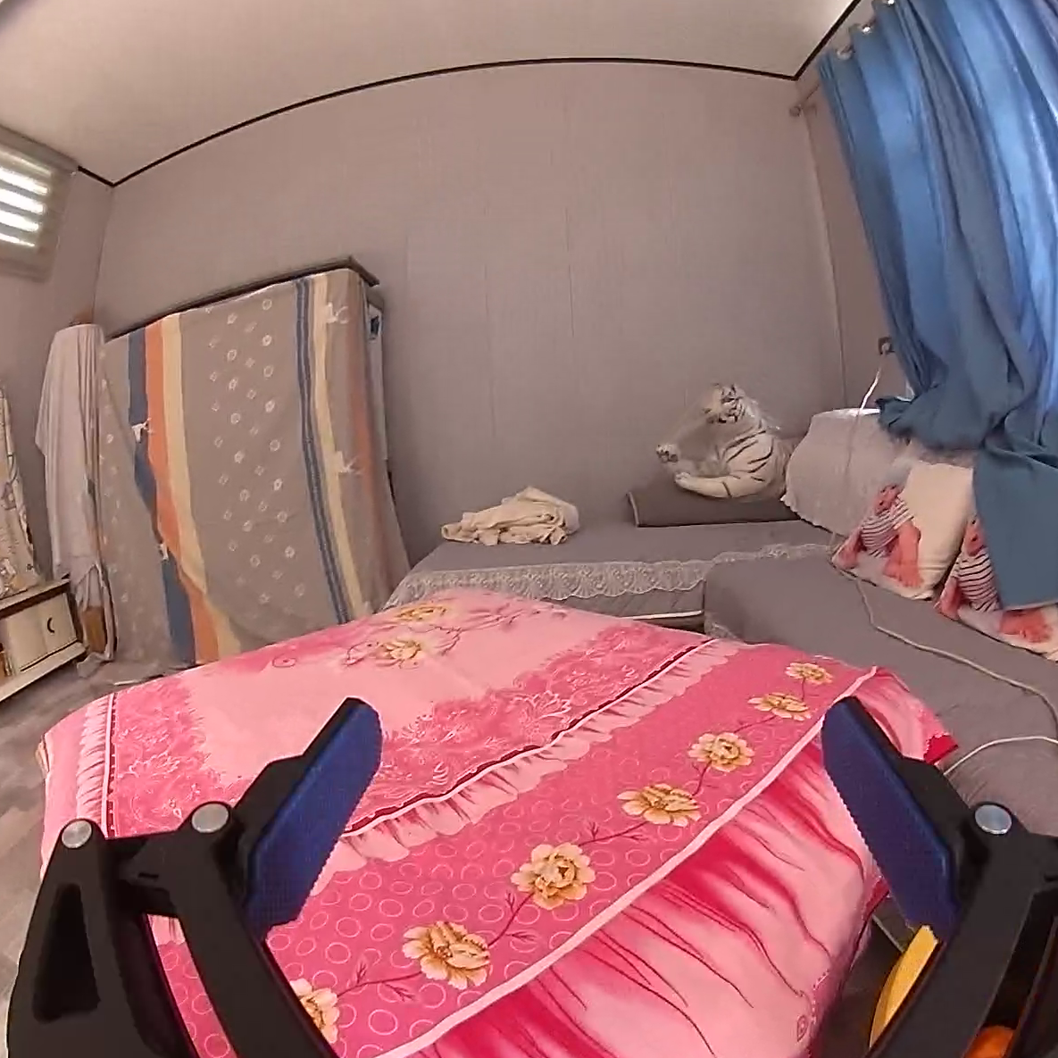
Prompt: Going by the picture, should the toy tiger be shifted right or left to make it less off-centre?
Response: left

Prompt: Someone facing the camera is told to glance toward the toy tiger. With 12 o'clock straight ahead, should they glance nearer 3 o'clock or 9 o'clock?
Response: 9 o'clock

